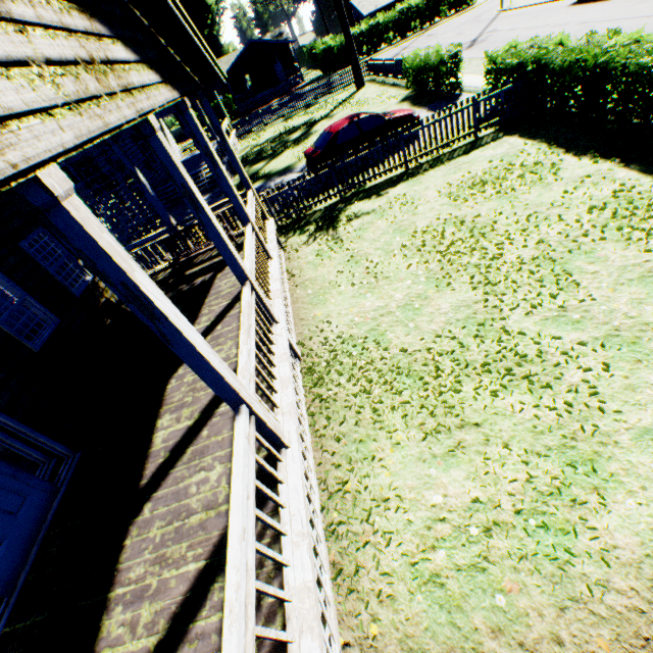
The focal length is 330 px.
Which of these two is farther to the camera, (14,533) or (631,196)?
(631,196)

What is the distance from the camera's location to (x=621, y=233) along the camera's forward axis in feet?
19.3

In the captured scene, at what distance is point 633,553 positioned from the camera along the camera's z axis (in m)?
3.12

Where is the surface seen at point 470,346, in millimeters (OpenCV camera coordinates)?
(2384, 328, 5391)

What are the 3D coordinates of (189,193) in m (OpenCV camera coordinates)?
(-1.83, -1.78, 4.36)

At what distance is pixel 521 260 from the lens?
634cm

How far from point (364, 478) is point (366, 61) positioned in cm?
3410

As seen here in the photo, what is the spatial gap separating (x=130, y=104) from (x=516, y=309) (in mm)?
6119

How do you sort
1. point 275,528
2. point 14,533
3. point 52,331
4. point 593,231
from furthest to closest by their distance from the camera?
point 52,331 → point 593,231 → point 14,533 → point 275,528

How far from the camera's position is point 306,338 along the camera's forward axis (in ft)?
23.2

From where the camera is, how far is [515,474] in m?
3.91

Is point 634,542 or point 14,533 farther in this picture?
point 14,533

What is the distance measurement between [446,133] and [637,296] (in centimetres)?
864

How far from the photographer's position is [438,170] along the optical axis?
34.6 ft

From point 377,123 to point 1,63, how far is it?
13172 millimetres

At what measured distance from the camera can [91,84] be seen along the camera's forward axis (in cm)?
286

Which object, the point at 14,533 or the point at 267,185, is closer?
the point at 14,533

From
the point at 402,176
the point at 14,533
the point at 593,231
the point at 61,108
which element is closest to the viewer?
the point at 61,108

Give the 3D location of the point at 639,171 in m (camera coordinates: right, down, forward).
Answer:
(6.68, -3.30, 6.98)

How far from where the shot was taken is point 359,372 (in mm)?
5867

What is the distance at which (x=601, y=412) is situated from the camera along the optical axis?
4043mm

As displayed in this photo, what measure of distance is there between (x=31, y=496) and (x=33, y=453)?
1.75 meters

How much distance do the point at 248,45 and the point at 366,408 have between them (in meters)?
55.2
